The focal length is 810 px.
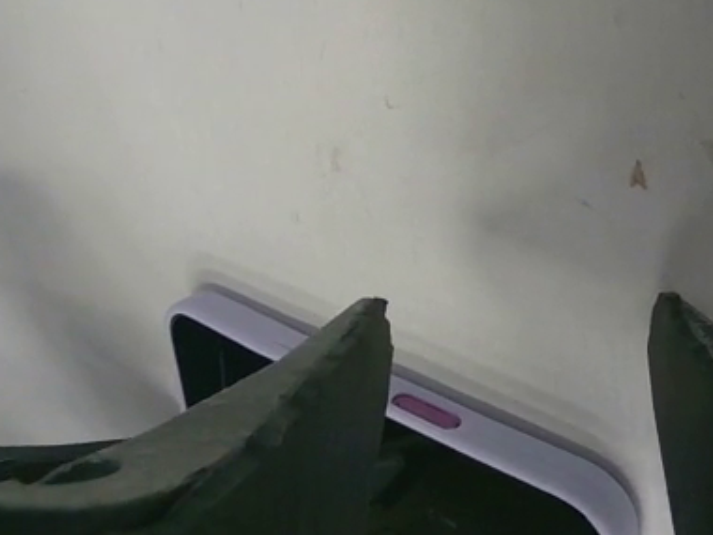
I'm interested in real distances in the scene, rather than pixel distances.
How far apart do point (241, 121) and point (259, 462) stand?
0.152 meters

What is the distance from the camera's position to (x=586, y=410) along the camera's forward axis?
6.87 inches

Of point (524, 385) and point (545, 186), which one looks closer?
point (545, 186)

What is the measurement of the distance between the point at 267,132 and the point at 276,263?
1.53 inches

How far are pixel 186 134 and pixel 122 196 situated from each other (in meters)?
0.050

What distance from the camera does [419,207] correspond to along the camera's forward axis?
7.35 inches

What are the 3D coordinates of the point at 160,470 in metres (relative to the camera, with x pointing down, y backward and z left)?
(0.018, -0.077, 0.017)

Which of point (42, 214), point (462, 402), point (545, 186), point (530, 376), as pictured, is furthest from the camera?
point (42, 214)

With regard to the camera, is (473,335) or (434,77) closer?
(434,77)

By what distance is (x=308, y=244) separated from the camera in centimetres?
22.2

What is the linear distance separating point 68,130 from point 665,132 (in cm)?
21.5

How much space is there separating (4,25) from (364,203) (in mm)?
162

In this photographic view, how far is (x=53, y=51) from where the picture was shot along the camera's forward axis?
0.905 ft

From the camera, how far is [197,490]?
0.070m

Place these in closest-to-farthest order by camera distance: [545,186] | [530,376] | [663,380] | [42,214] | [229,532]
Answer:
1. [229,532]
2. [663,380]
3. [545,186]
4. [530,376]
5. [42,214]

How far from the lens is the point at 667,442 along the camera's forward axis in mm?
125

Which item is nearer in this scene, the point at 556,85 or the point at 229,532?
the point at 229,532

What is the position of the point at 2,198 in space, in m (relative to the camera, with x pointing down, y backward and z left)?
(-0.028, -0.348, 0.134)

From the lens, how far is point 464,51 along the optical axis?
16.0cm

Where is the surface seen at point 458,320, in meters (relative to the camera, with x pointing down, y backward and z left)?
(0.012, -0.192, -0.025)

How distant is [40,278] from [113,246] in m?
0.070

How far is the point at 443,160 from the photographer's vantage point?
6.92 inches

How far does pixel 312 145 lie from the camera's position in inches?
8.04
